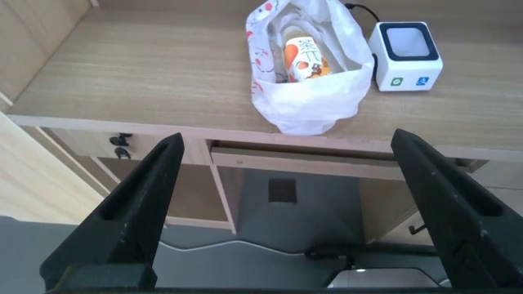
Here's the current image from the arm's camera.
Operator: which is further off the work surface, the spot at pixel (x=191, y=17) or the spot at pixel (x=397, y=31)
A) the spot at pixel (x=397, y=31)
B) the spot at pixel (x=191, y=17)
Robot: A
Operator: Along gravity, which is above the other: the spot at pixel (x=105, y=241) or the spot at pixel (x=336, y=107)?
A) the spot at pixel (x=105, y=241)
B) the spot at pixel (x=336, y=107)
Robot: A
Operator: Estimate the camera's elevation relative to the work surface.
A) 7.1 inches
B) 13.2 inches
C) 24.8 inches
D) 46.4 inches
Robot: B
